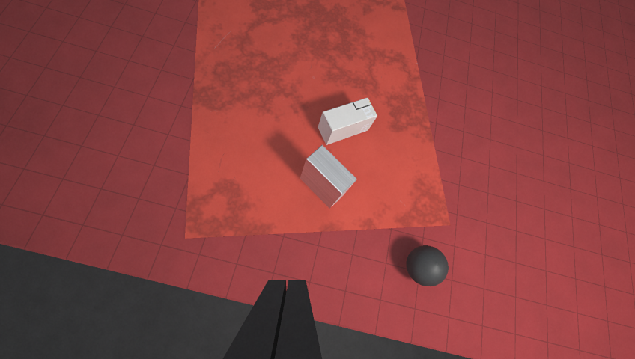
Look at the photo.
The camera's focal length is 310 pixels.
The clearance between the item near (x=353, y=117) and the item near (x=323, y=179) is 0.033 m.
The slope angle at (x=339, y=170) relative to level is 0 deg.
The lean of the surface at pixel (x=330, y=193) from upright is 0 deg.
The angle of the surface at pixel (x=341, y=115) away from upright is 90 deg.
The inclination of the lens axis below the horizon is 70 deg.
